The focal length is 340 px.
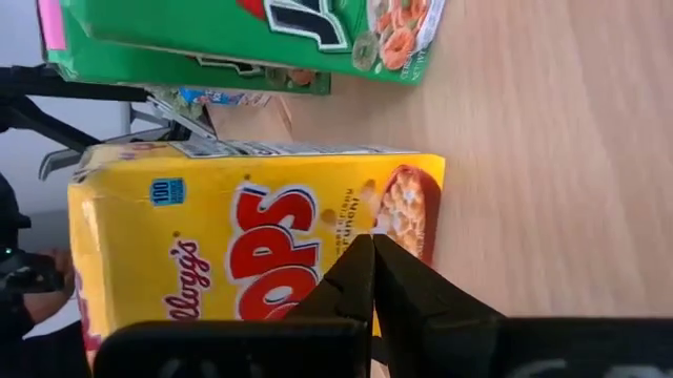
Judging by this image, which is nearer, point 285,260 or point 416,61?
point 285,260

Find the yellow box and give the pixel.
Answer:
[252,252]

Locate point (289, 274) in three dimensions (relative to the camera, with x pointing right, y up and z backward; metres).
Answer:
(-0.018, -0.029, -0.118)

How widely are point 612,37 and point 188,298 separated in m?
0.15

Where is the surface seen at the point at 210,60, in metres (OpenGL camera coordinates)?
(-0.061, 0.060, -0.156)

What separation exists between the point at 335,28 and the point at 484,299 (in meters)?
0.12

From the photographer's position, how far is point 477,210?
13.8 cm

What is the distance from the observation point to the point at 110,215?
85 millimetres

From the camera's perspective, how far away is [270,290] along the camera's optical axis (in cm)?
11.6

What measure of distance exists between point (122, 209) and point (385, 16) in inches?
4.19

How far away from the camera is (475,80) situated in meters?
0.13

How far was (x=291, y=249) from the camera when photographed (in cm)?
11.6

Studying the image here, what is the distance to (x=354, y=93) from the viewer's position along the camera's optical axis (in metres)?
0.18

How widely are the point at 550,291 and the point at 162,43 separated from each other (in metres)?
0.14

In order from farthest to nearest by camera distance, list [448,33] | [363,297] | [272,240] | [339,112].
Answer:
[339,112]
[448,33]
[272,240]
[363,297]

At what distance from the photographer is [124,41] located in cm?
8.3

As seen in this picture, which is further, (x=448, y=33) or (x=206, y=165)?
(x=448, y=33)

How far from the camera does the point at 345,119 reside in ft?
0.64
